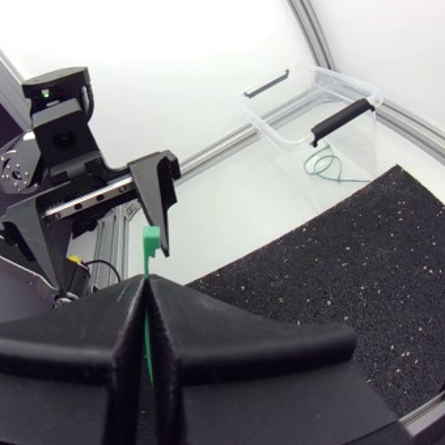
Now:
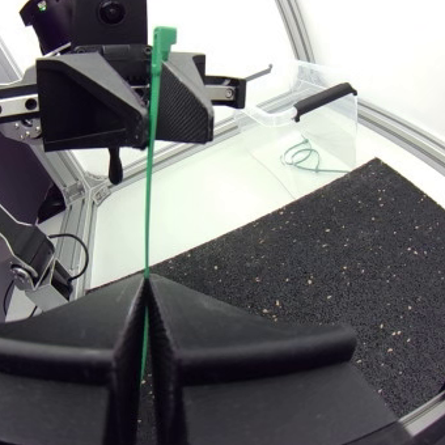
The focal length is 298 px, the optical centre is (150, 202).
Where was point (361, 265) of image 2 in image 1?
[378, 285]
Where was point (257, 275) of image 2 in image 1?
[280, 296]
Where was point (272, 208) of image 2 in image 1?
[296, 225]
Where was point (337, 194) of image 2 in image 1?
[357, 208]
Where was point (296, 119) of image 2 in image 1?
[314, 144]
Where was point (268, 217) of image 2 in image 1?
[292, 235]
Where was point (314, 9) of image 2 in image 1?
[326, 5]
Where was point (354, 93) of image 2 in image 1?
[371, 109]
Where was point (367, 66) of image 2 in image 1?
[384, 64]
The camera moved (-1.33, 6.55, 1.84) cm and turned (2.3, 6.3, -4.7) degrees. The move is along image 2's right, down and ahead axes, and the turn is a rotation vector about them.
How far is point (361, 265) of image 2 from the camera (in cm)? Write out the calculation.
Same point in image 1: (378, 285)
Lens distortion: too large to triangulate
Depth by eye: about 30.5 cm
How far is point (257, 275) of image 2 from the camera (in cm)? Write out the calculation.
Same point in image 1: (280, 296)
Lens distortion: too large to triangulate
Depth by eye: about 38.3 cm
